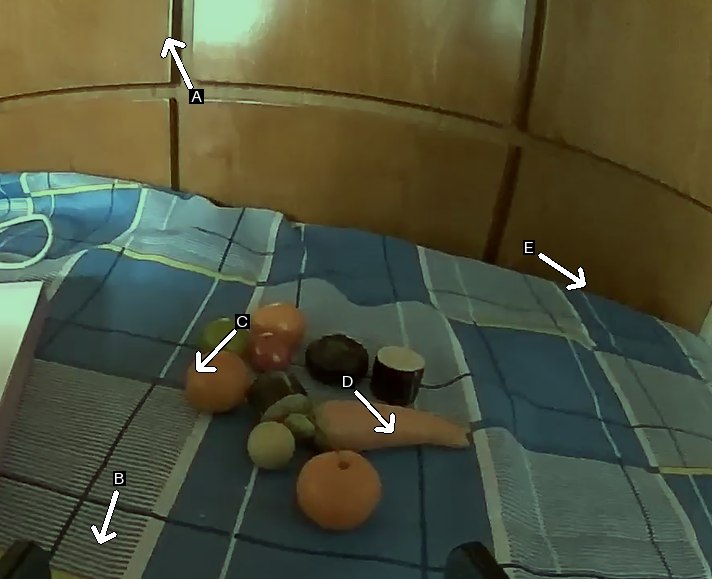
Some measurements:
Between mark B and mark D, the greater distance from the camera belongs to mark D.
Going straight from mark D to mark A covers 48.1cm.
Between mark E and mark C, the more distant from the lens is mark E.
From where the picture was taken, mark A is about 49.0cm away.
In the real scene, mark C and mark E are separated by 52.7cm, point to point.
